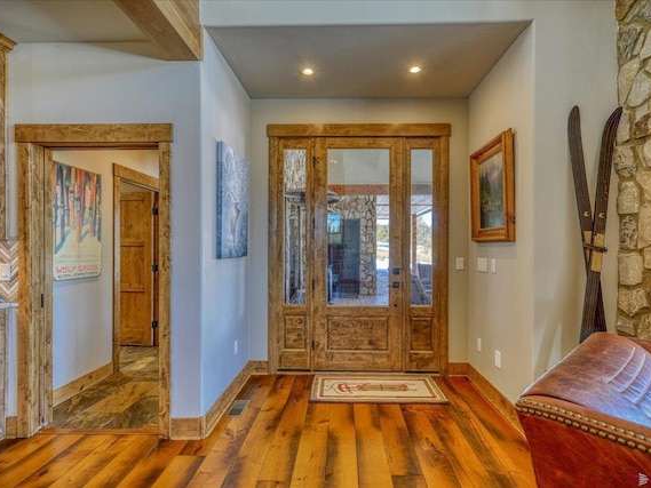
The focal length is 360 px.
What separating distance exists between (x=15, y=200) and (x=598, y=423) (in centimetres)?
339

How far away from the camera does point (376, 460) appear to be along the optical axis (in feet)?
7.22

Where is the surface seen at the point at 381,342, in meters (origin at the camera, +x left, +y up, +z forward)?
(-0.59, -1.02, 3.74)

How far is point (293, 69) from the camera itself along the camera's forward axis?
3113 millimetres

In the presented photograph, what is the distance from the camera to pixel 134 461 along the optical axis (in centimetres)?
224

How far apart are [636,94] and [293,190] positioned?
9.26 ft

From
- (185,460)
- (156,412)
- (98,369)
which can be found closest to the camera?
(185,460)

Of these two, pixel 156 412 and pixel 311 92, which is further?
pixel 311 92

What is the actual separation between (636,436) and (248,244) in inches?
132

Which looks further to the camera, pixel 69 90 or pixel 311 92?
pixel 311 92

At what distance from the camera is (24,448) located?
2417 mm

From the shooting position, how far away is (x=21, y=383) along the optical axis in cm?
258

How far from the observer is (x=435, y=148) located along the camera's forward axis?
146 inches

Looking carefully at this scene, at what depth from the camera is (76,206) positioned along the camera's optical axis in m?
3.31

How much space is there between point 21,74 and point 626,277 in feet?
14.4

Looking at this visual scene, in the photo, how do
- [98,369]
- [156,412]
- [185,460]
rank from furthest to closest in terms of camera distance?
[98,369], [156,412], [185,460]

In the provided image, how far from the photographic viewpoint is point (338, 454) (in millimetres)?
2267

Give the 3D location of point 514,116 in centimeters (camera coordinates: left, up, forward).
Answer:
(-142, 96, 267)

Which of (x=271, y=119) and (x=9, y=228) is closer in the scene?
(x=9, y=228)

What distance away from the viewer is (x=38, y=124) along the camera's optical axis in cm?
259

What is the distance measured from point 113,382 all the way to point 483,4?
445 cm

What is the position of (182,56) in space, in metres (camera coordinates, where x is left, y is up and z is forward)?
(0.97, 1.27, 2.47)

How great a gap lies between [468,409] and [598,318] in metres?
1.21
